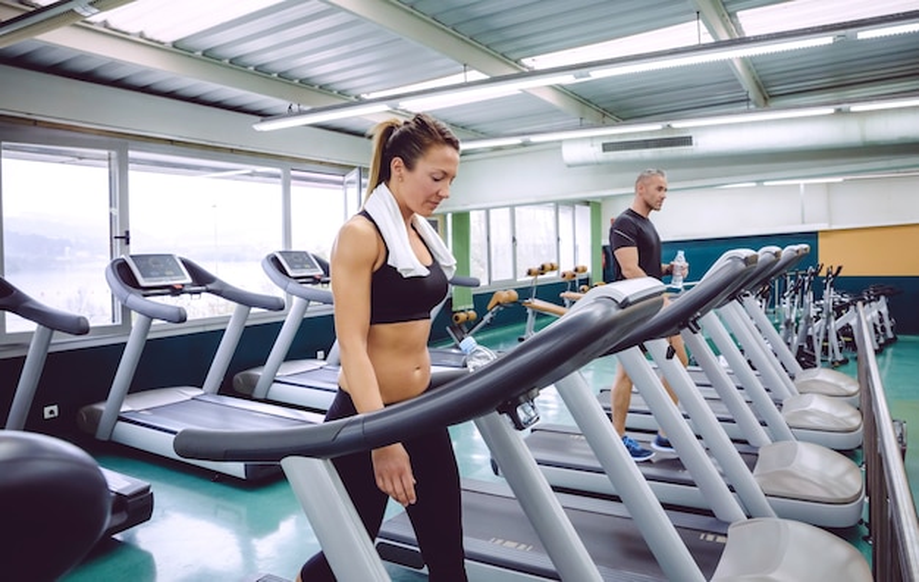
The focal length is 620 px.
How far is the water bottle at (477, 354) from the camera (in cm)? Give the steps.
Opposite edges: (467, 335), (482, 366)
True size ≈ 10.9 cm
Size in pixels = √((482 − 467)² + (366 − 335)²) = 34 px
Distance from the camera = focal length × true size / size in pixels = 620 × 10.9 / 34 = 198.8 cm
